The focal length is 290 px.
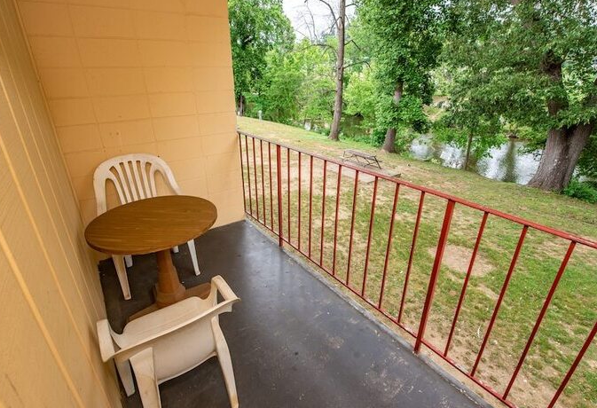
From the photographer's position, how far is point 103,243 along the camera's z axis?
173 centimetres

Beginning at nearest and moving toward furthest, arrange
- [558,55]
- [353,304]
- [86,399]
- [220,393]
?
[86,399]
[220,393]
[353,304]
[558,55]

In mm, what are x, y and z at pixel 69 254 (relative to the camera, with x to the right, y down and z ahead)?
(-1098, 241, 1359)

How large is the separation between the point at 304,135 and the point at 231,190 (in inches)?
381

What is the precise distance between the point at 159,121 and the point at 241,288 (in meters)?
1.72

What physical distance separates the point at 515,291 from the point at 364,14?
367 inches

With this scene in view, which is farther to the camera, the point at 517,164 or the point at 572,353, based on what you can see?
the point at 517,164

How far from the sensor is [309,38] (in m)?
13.4

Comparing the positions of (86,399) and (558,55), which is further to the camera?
(558,55)

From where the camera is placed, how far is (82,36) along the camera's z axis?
217 cm

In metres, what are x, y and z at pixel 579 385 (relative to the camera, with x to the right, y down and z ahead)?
(2.18, 1.41, 2.28)

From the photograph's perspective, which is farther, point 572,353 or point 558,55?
point 558,55

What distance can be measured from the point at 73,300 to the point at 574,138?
33.8ft

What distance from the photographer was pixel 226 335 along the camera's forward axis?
1991mm

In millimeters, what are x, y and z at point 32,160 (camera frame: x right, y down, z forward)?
(-1078, -177, 1143)

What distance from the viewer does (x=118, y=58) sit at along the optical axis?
92.3 inches

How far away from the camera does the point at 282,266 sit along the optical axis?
271 cm

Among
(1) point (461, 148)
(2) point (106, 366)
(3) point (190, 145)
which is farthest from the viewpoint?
(1) point (461, 148)

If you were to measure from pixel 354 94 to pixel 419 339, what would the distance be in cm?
1394

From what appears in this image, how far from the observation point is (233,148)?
316 centimetres

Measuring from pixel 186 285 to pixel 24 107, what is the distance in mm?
1653

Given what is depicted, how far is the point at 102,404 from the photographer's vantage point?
1070 millimetres

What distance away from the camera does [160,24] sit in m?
2.43
